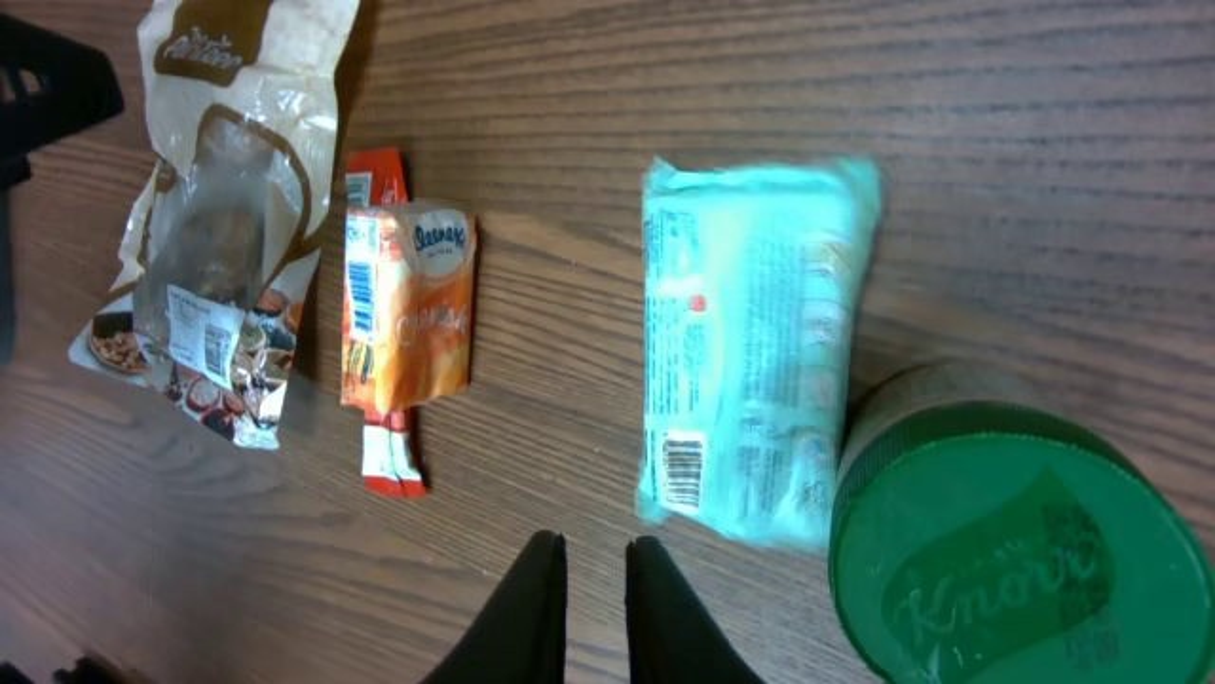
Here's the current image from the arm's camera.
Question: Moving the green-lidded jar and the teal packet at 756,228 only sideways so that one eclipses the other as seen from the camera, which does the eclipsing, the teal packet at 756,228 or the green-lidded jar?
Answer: the green-lidded jar

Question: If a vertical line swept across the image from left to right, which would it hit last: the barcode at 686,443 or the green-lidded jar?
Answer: the green-lidded jar

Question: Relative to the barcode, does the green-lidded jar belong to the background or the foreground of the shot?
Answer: the foreground

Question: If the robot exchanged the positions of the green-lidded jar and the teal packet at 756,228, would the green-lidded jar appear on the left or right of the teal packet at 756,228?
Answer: left

